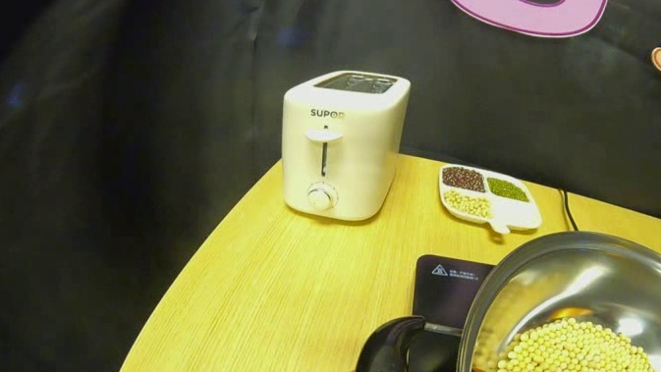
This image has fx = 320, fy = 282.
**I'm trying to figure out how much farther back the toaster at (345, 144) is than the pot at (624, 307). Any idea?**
6.5 inches

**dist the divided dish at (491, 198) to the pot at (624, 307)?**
11.1 inches

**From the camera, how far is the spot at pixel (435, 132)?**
20.8 inches

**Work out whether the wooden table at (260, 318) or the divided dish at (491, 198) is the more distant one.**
the divided dish

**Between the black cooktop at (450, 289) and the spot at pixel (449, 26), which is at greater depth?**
the spot at pixel (449, 26)

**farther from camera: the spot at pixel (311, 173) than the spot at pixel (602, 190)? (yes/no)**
no

